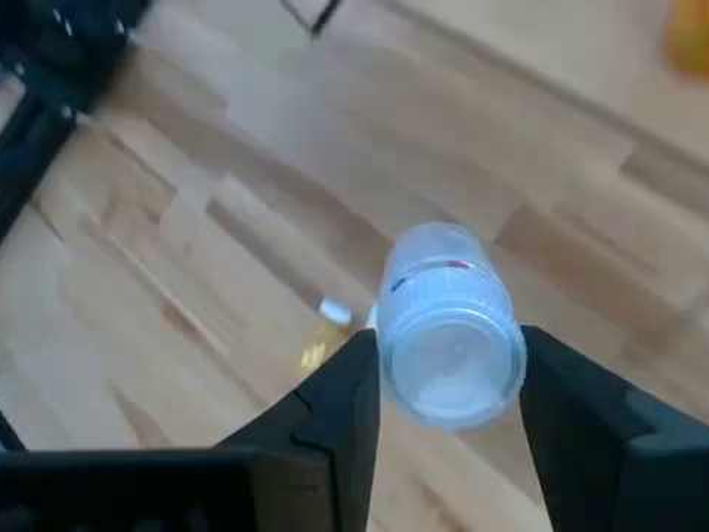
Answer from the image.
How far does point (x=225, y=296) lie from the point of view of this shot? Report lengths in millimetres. I'd estimate 450 mm.
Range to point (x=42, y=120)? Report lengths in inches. Somewhere near 22.0 in.
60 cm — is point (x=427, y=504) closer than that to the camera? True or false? true
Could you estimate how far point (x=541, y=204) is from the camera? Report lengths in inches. Looks like 13.6 in.
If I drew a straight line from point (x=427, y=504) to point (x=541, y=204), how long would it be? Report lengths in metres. Close to 0.239 m.
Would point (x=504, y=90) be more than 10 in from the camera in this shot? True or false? true
